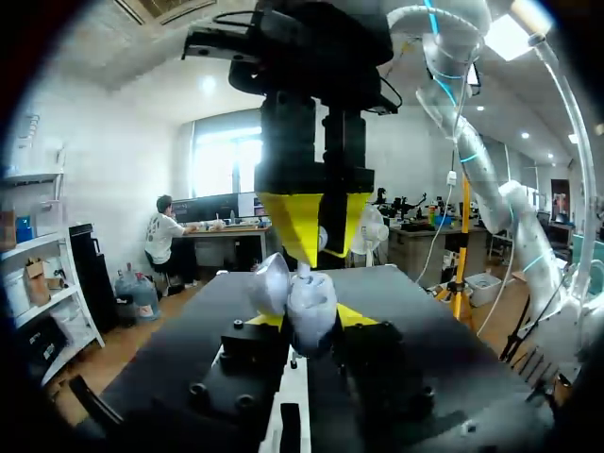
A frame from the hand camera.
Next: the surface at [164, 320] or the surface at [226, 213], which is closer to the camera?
surface at [164, 320]
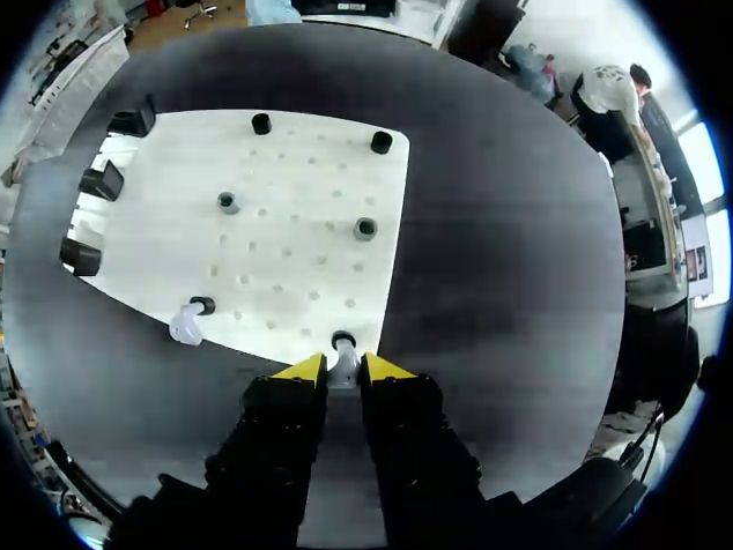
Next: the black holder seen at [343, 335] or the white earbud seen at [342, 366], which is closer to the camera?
white earbud
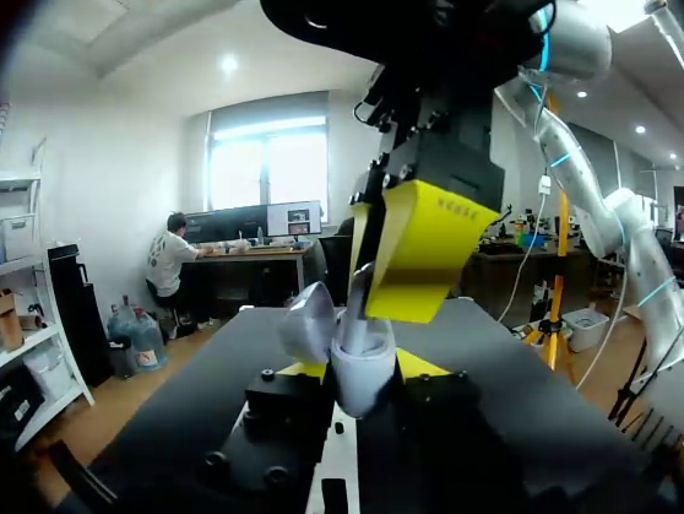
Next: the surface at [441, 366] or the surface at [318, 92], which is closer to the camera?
surface at [441, 366]
